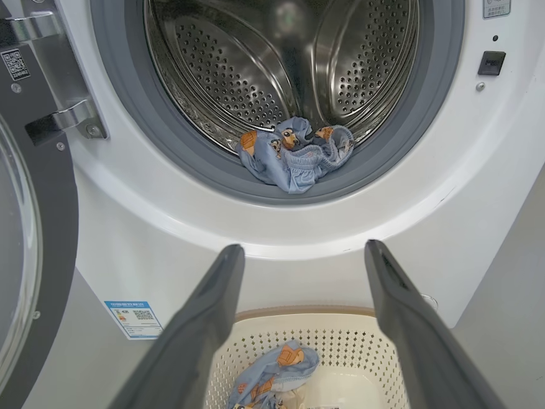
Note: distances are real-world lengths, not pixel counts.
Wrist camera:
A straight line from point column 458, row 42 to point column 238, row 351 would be 0.471 m long.
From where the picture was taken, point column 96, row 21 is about 0.263 m away.
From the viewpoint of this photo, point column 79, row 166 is 0.336 m away.
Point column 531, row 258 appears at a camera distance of 0.637 m.
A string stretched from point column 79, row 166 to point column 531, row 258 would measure 0.868 m.
